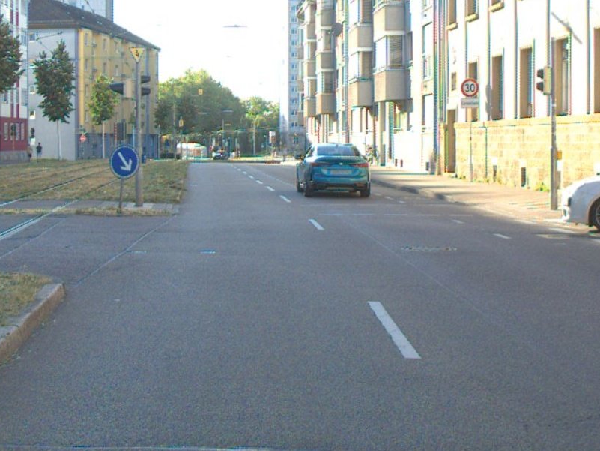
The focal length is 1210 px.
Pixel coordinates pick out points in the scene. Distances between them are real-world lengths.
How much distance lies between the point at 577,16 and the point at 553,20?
197 cm

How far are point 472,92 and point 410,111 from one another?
13888 millimetres

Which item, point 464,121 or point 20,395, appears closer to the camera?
point 20,395

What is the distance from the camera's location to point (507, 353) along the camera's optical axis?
29.6 ft

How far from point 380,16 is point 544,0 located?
22990mm

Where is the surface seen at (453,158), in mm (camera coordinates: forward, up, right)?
(45339, 2386, 5687)

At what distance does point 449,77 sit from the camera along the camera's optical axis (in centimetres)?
4530

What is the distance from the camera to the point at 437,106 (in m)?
46.5

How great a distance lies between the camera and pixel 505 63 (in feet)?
121

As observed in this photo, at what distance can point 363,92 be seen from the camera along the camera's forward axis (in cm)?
6335

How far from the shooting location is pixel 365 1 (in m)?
63.1

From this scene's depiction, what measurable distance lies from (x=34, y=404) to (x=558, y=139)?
26.3 m

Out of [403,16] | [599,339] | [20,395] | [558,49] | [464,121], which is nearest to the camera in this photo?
[20,395]

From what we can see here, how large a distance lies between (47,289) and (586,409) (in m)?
5.64

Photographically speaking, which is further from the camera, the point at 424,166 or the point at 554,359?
the point at 424,166

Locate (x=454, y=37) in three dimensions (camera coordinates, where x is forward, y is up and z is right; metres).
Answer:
(44.32, 6.54, 5.65)

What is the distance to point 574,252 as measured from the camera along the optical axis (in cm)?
1688

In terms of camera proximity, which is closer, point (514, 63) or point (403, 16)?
point (514, 63)

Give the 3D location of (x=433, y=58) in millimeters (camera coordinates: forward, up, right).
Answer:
(47105, 6190, 5182)

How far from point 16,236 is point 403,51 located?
123 feet

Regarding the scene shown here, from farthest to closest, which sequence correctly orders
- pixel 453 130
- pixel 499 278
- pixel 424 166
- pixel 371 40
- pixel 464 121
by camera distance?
pixel 371 40, pixel 424 166, pixel 453 130, pixel 464 121, pixel 499 278

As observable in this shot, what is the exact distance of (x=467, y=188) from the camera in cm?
3443

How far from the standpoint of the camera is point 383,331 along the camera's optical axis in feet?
32.4
